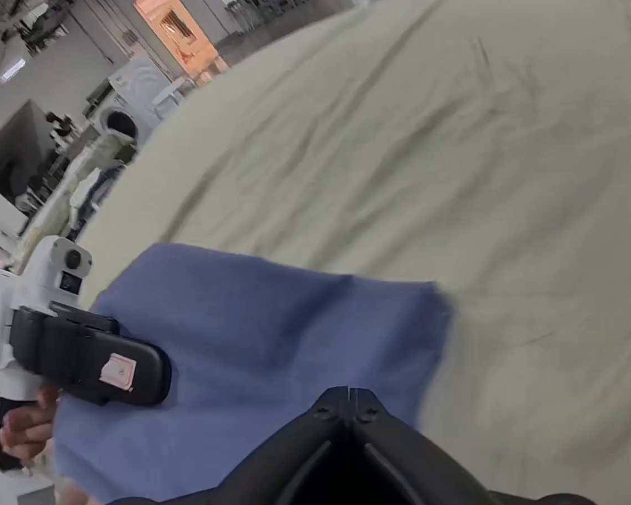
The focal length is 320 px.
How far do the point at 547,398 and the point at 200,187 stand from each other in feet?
1.533

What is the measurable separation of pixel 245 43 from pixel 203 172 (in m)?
6.035

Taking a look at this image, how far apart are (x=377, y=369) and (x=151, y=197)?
56.6cm

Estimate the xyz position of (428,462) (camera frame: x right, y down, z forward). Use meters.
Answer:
(0.028, 0.054, 0.066)

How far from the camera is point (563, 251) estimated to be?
5.77 inches

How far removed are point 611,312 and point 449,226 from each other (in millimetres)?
116

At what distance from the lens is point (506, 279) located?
158 millimetres

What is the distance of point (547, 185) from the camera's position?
0.174 meters

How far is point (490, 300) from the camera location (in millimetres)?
157

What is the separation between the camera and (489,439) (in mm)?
119

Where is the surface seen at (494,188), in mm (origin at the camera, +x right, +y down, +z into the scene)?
(124, -46, 196)

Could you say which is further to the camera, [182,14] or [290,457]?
[182,14]

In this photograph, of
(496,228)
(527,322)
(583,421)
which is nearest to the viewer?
(583,421)

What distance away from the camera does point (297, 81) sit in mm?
526

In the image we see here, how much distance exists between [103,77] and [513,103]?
28.428 ft

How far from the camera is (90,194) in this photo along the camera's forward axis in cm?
117.9

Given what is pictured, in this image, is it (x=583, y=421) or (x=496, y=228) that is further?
(x=496, y=228)

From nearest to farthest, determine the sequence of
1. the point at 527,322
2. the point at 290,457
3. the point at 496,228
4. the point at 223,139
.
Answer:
1. the point at 290,457
2. the point at 527,322
3. the point at 496,228
4. the point at 223,139

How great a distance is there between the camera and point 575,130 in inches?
7.23

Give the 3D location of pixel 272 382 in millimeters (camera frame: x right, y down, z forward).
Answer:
(-24, 69, 159)

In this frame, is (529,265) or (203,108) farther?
(203,108)

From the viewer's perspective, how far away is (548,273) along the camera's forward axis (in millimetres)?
146

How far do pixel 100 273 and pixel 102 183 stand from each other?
96.1cm
